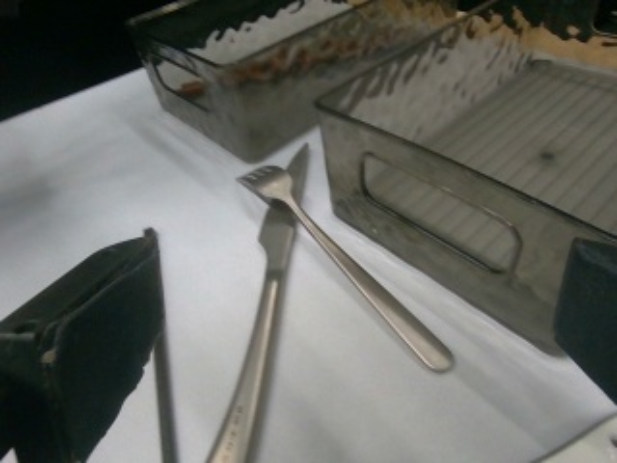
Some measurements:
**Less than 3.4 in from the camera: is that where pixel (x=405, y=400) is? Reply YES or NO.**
NO

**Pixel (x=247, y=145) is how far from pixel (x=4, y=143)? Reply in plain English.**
Close to 9.9 in.

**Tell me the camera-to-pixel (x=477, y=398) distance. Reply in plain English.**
Depth: 6.8 in.

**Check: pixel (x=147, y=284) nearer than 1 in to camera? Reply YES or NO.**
NO

